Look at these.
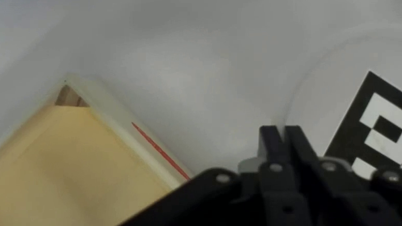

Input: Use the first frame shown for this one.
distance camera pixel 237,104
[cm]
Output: about 25.3 cm
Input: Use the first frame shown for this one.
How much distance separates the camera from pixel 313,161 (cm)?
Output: about 13.3 cm
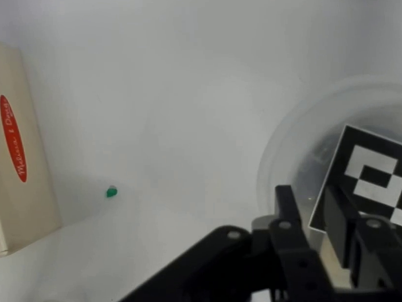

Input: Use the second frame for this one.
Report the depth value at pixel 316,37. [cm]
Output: about 25.3 cm
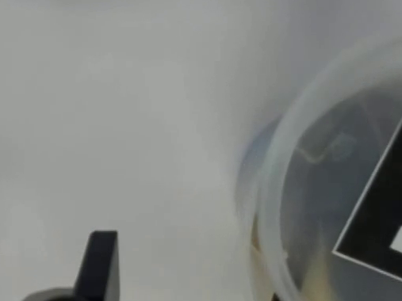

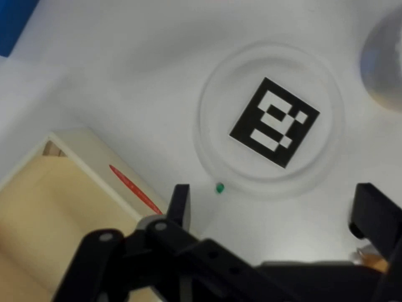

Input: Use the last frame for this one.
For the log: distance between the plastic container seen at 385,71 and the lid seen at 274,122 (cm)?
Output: about 8.8 cm
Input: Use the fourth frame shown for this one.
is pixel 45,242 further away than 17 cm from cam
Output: yes
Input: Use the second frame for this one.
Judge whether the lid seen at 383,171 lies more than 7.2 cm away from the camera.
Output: yes
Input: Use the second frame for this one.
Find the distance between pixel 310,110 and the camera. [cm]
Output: about 25.5 cm
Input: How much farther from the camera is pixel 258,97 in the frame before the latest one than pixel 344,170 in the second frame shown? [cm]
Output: 8.2 cm
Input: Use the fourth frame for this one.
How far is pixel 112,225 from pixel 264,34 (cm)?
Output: about 20.3 cm
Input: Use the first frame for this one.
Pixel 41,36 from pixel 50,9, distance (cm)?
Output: about 1.8 cm
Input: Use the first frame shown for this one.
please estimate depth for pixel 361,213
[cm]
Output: about 9.5 cm
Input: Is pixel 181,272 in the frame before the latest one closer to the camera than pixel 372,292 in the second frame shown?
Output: no
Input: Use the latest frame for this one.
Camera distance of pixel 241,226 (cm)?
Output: about 27.0 cm
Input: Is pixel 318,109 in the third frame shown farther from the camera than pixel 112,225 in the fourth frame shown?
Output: no
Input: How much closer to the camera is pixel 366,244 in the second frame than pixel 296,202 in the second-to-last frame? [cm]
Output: 7.6 cm
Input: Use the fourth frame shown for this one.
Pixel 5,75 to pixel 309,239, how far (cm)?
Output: about 28.8 cm
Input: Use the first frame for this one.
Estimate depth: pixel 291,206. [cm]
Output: about 9.9 cm
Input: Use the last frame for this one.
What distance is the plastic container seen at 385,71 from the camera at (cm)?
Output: about 20.1 cm
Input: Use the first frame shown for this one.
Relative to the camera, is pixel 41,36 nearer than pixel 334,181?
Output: no
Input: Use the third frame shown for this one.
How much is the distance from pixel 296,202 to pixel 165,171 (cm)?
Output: about 8.5 cm
